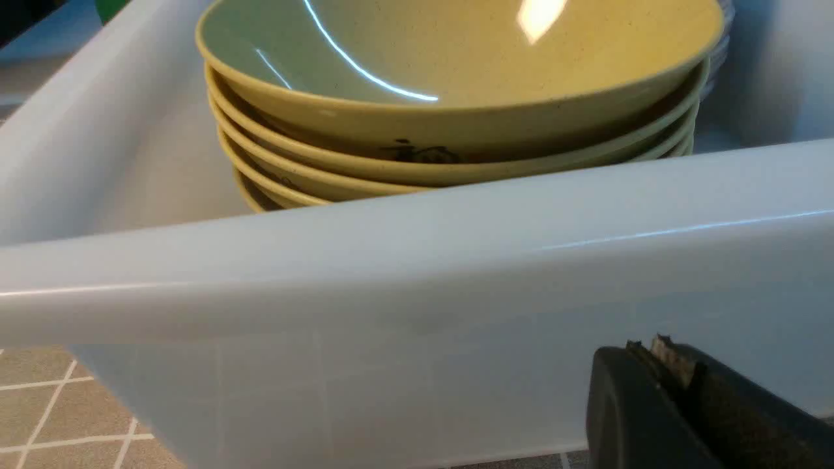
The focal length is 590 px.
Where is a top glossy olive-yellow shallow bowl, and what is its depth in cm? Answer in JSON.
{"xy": [487, 80], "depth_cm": 33.6}
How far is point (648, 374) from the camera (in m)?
0.100
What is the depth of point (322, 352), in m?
0.176
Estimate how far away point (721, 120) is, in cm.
42.9
